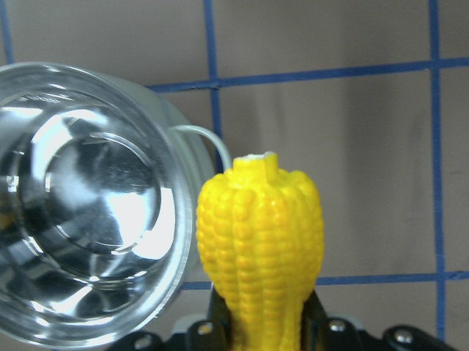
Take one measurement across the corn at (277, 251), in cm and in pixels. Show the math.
Actual size ~ 4.6 cm
Edge pixels: (199, 251), (322, 251)
Apparent size = 322 - 199 = 123 px
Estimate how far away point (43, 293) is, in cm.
32.8
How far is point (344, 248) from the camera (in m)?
0.393
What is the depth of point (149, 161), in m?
0.360
